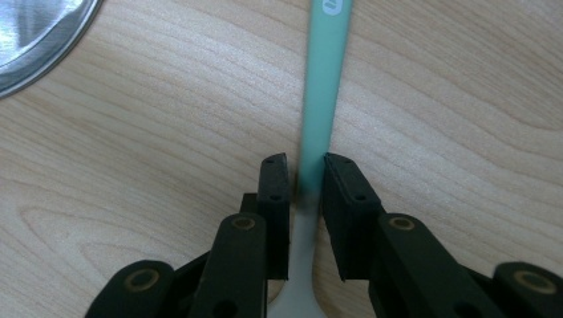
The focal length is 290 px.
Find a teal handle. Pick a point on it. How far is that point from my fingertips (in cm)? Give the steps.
Where the fingertips would meet: pixel (303, 175), depth: about 11.2 cm
Teal handle: pixel (329, 23), depth: about 10.4 cm
Forward = object depth - fingertip depth = 10.4 - 11.2 = -0.8 cm
Right of the fingertips: about 0.9 cm
Down from the fingertips: about -5.6 cm
Total distance = sqrt(forward^2 + right^2 + down^2) = sqrt((-0.8)^2 + 0.9^2 + (-5.6)^2) = 5.7 cm
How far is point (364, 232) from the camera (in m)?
0.073
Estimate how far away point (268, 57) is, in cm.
11.1
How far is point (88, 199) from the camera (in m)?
0.115
